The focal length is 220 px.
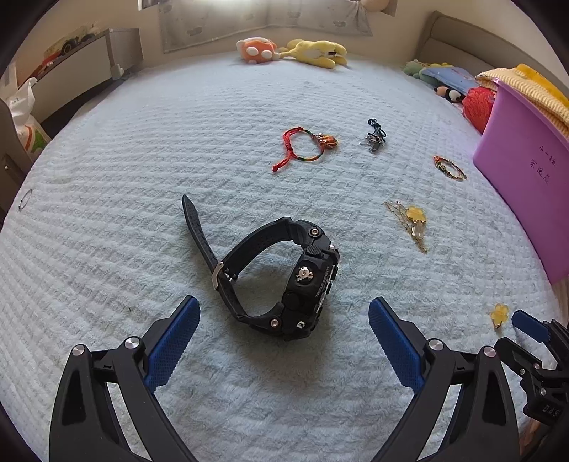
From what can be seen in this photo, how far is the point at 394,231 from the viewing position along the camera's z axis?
17.1 cm

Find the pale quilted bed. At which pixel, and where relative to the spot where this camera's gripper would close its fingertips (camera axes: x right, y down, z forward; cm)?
(142,178), offset (-15.4, -10.0, 6.5)

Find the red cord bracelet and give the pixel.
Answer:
(302, 148)

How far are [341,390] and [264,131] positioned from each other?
27.6cm

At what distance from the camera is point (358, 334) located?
0.12 m

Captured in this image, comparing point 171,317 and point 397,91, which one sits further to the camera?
point 397,91

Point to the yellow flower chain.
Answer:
(413, 220)

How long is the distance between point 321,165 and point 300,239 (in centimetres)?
11.8

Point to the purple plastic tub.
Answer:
(523, 185)

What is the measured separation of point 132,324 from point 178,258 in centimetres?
6.0

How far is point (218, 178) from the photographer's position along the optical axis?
19.5cm

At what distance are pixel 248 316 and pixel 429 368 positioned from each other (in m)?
0.09

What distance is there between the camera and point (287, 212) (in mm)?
176

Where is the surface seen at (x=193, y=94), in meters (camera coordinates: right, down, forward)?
(-0.186, -0.293, 0.347)

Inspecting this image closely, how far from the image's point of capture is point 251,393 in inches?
3.89

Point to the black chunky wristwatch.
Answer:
(285, 281)

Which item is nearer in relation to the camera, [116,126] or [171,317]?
[171,317]

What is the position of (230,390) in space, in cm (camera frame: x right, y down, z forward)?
(-3.0, 8.6, 9.9)

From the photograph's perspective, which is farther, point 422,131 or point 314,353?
point 422,131

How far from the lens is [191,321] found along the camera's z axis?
10.0 centimetres

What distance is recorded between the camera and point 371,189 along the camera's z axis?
0.20m

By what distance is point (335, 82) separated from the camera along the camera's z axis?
432mm
